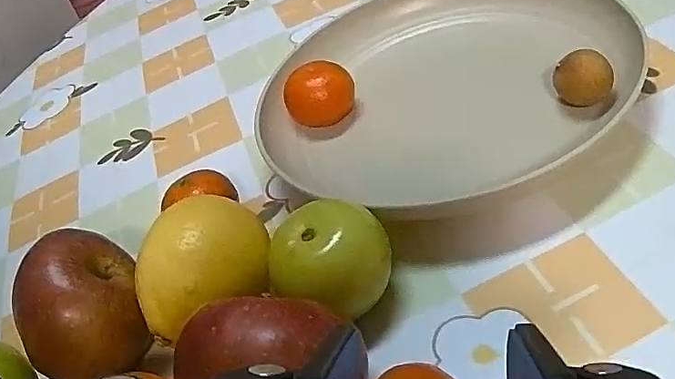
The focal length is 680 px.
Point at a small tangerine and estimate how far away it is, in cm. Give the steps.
Location: (321, 93)
Edges: (281, 95), (354, 95)
Size in pixels = 354 - 281 = 73 px
Physical size ~ 3.8 cm
Distance = focal length * physical size / size in pixels = 680 * 3.8 / 73 = 35.4 cm
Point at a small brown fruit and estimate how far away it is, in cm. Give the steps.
Location: (582, 77)
Edges: (552, 78), (615, 78)
Size in pixels = 615 - 552 = 63 px
Physical size ~ 2.9 cm
Distance = focal length * physical size / size in pixels = 680 * 2.9 / 63 = 31.3 cm
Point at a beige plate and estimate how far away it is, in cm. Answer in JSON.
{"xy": [462, 155], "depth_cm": 31.4}
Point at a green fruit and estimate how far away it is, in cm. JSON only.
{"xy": [9, 373], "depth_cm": 23.5}
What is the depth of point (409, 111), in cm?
35.0
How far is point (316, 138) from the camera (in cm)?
35.1
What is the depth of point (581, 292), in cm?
24.6
